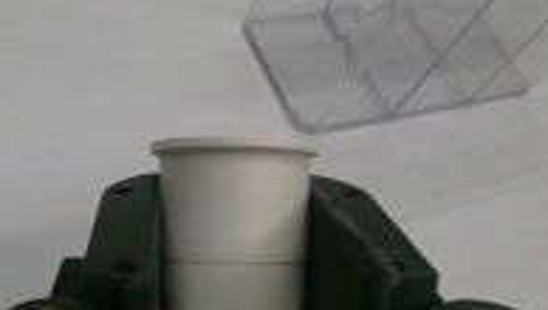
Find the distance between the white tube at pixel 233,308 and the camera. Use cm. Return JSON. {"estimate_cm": 9.0}
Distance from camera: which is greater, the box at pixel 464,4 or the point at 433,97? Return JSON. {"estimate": "point at 433,97"}
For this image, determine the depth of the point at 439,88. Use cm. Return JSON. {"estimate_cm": 25.2}
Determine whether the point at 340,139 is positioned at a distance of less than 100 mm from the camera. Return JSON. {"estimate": false}
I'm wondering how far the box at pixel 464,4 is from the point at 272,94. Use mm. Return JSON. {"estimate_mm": 74}
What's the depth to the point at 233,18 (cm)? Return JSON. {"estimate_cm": 25.9}
